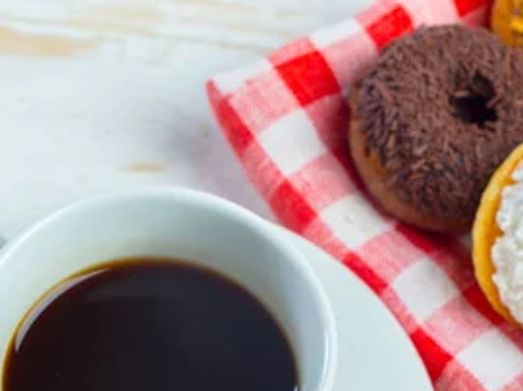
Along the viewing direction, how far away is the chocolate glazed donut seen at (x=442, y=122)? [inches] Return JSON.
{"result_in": 19.9}
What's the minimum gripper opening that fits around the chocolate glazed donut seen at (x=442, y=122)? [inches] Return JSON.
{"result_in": 2.3}
